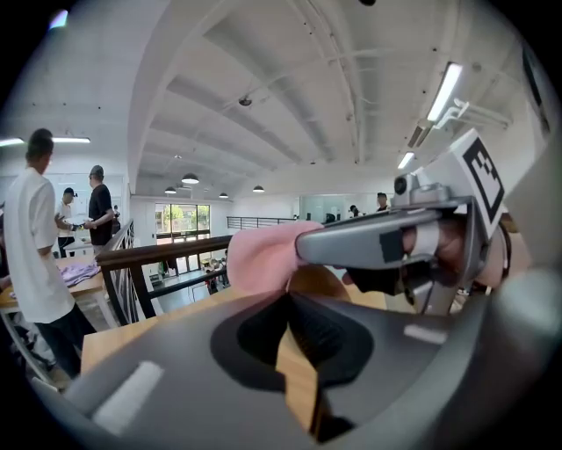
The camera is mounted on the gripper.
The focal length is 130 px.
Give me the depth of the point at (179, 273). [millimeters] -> 6605mm.
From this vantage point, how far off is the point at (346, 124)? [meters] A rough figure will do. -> 2.97m or so.
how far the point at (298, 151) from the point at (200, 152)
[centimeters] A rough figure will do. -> I'd say 400cm.
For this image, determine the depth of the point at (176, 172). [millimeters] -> Roughly 5214mm from the viewpoint.
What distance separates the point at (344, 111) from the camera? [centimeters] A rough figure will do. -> That's 246cm.
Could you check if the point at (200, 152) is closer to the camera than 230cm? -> No
